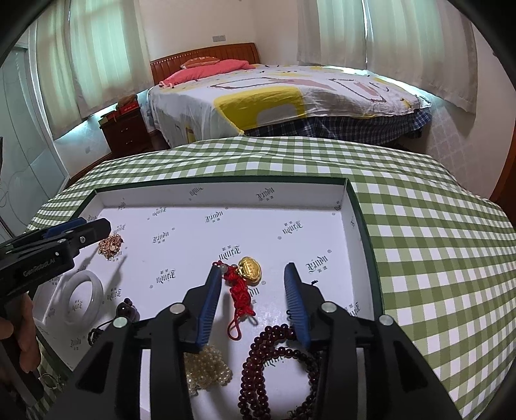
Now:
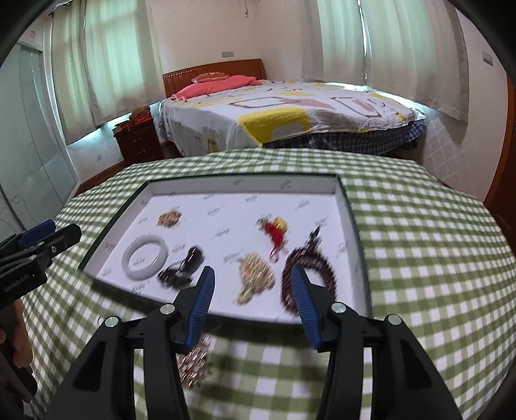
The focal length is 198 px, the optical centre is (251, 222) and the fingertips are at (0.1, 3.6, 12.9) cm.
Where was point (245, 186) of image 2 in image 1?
[207, 196]
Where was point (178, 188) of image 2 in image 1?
[128, 198]
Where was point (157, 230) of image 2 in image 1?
[97, 262]
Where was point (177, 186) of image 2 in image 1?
[127, 196]
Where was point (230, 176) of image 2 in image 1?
[186, 182]
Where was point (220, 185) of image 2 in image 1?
[175, 194]
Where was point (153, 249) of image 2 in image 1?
[89, 292]
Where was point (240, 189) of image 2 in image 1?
[200, 201]
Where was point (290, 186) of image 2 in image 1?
[272, 196]
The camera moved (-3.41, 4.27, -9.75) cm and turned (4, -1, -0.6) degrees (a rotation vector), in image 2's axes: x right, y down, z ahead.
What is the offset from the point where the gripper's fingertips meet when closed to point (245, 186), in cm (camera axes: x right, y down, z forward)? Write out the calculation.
Same point in image 1: (207, 196)
Lens distortion: small
With the camera's turn undone = (207, 196) rotated by (-4, 1, 0.6) degrees = (211, 210)
Shift in x = 211 - 245 = -34 px
Pixels from centre = 211 - 251 = -40 px
Depth = (focal length * move right - pixels from centre * move ahead) / shift = (198 * (-3.41) - (-40) * (-9.75)) / (-34) = (-675.18 - 390) / (-34) = -1065.18 / (-34) = 31.3 cm
Right of the camera = (x - centre x) * depth / focal length = (245 - 251) * 31.3 / 198 = -0.9 cm
Down from the camera = (y - centre y) * depth / focal length = (186 - 222) * 31.3 / 198 = -5.7 cm
From the fingertips = (right, down, depth) - fingertips = (-0.9, -5.7, 31.3) - (0.1, 3.6, 12.9) = (-1.0, -9.3, 18.4) cm
Would the fingertips close on that exact spot? no
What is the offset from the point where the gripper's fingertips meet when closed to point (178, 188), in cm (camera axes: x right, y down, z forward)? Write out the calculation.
Same point in image 1: (128, 198)
Lens distortion: too large to triangulate
Estimated depth: about 32.7 cm
Right of the camera: about -12.7 cm
Down from the camera: about -5.9 cm
From the fingertips = (right, down, depth) - fingertips = (-12.7, -5.9, 32.7) - (0.1, 3.6, 12.9) = (-12.8, -9.5, 19.8) cm
Would the fingertips close on that exact spot? no
